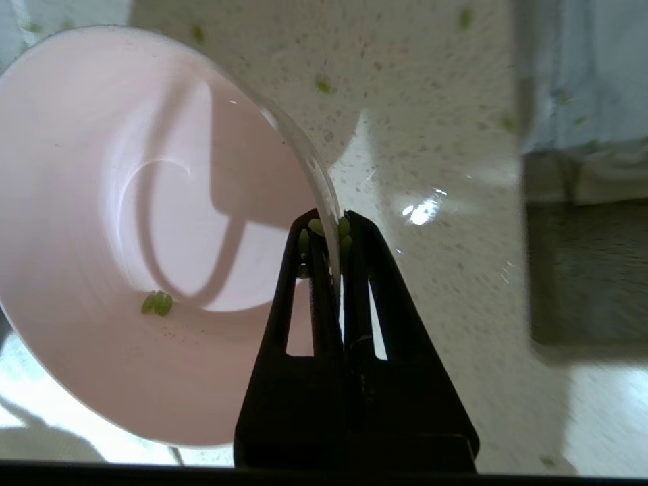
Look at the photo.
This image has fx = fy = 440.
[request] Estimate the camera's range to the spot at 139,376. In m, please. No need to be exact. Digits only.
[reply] 0.17
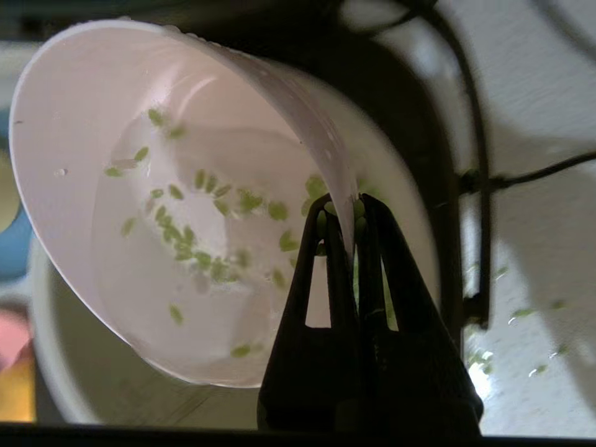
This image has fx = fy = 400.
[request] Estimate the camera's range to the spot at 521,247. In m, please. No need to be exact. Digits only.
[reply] 0.32
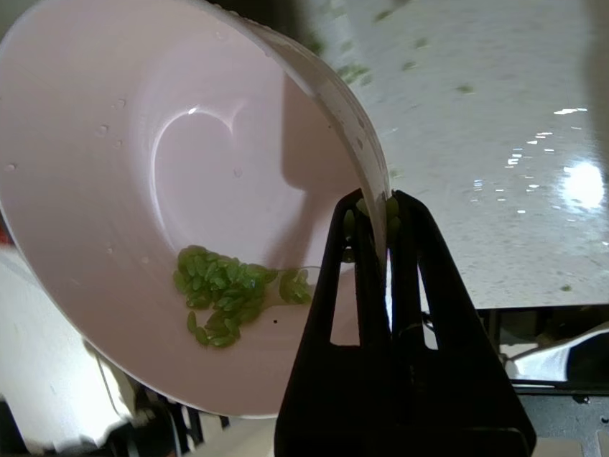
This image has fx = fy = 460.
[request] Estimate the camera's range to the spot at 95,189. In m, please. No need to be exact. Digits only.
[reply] 0.18
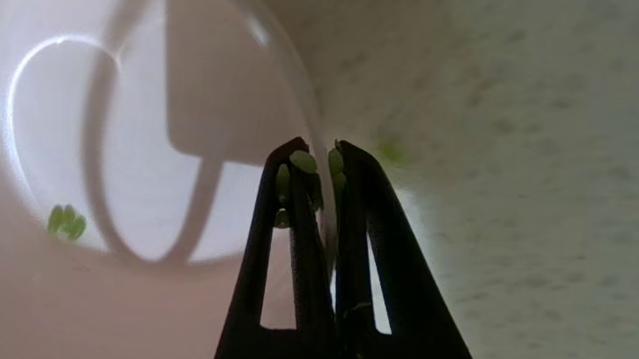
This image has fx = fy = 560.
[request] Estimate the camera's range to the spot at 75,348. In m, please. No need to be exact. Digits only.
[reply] 0.16
